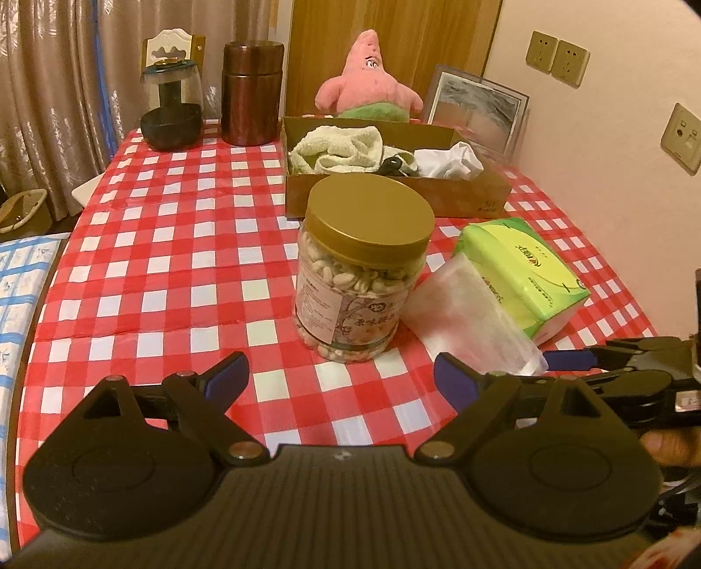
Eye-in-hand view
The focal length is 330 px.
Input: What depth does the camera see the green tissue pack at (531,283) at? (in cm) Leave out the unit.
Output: 26.3
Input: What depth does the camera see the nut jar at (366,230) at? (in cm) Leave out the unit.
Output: 20.7
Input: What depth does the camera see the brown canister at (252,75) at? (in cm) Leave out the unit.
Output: 46.5
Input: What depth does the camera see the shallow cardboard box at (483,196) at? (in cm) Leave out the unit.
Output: 44.5
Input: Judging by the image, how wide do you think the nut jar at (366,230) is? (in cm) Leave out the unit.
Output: 8.9
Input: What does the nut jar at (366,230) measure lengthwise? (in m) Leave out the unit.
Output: 0.162
